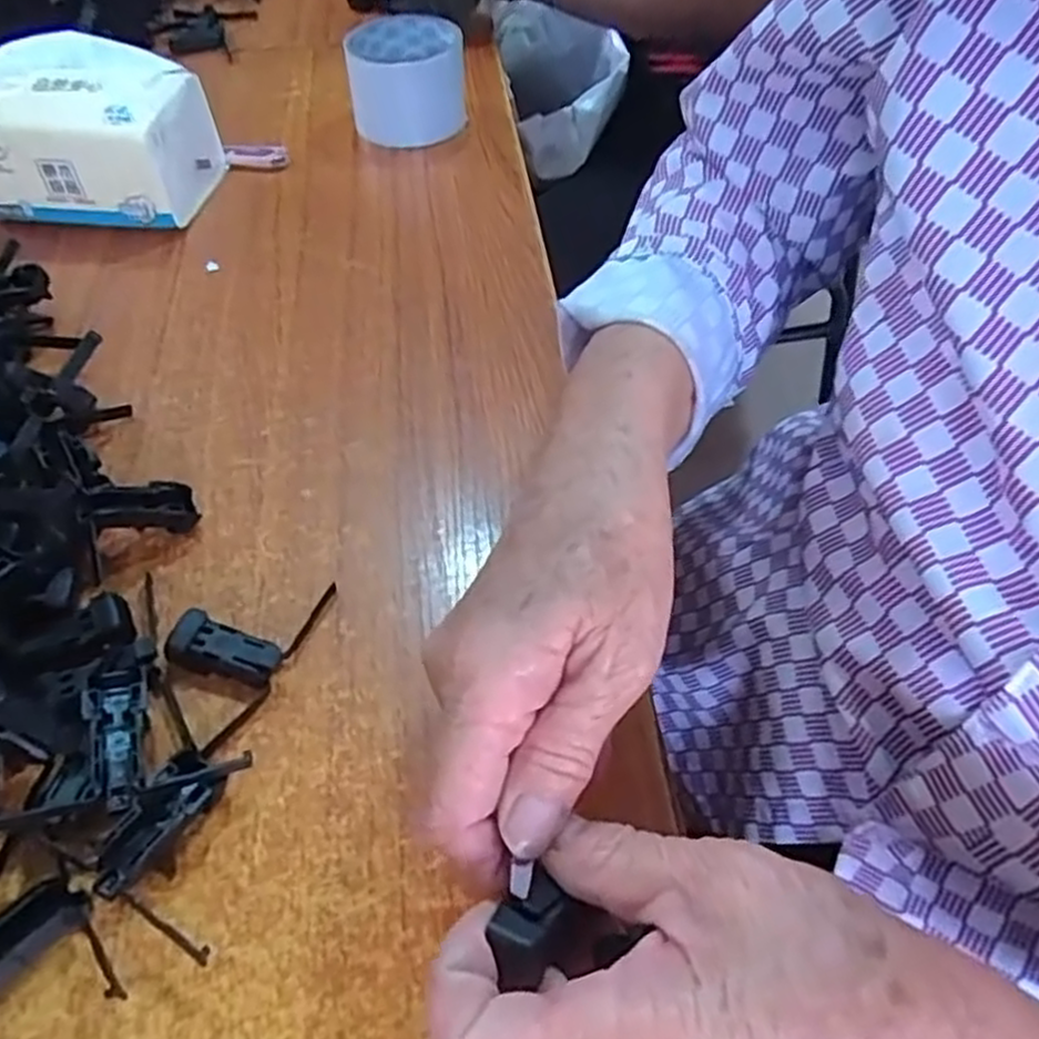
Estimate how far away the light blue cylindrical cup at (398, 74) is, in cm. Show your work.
Edges: (405, 15), (405, 150)
Real span ≈ 10.2 cm
Span in the image = 150 - 15 = 135 px
Focal length ≈ 800 px
Depth = focal length · real span / span in the image = 800 · 10.2 / 135 = 60.4 cm
